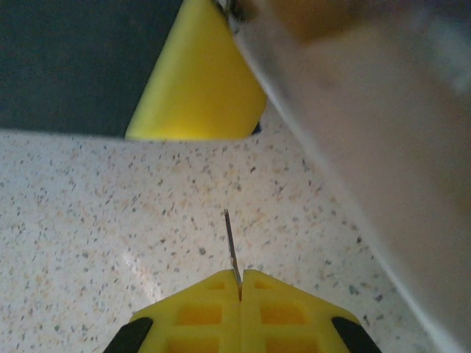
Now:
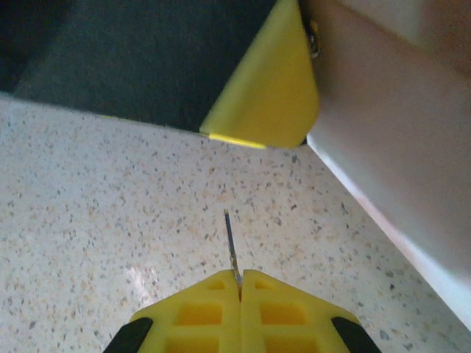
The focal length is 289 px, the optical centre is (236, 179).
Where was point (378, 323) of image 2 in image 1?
[347, 279]
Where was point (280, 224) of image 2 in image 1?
[239, 189]
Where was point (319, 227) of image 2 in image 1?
[281, 188]
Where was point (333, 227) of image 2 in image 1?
[295, 186]
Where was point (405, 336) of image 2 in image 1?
[375, 288]
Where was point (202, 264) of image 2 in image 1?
[162, 241]
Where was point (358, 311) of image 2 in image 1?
[326, 269]
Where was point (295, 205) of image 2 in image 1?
[254, 167]
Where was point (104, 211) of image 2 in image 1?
[54, 198]
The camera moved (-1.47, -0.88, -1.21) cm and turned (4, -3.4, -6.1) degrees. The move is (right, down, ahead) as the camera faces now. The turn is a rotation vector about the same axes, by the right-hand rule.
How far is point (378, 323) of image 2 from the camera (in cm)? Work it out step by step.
In image 1: (347, 279)
Lens distortion: small
With the camera's turn undone = (347, 279) rotated by (-4, 3.4, 6.1) degrees = (358, 318)
Disparity in x = 358 - 378 = -20 px
Pixels from centre = 358 - 236 = 122 px
Depth = (focal length * move right - pixels from centre * move ahead) / disparity = (289 * (-1.47) - 122 * (-1.21)) / (-20) = (-424.83 - (-147.62)) / (-20) = -277.21 / (-20) = 13.9 cm
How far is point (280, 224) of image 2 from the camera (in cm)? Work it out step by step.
In image 1: (239, 189)
Lens distortion: small
With the camera's turn undone = (239, 189) rotated by (-4, 3.4, 6.1) degrees = (254, 210)
Disparity in x = 254 - 280 = -26 px
Pixels from centre = 254 - 236 = 18 px
Depth = (focal length * move right - pixels from centre * move ahead) / disparity = (289 * (-1.47) - 18 * (-1.21)) / (-26) = (-424.83 - (-21.78)) / (-26) = -403.05 / (-26) = 15.5 cm
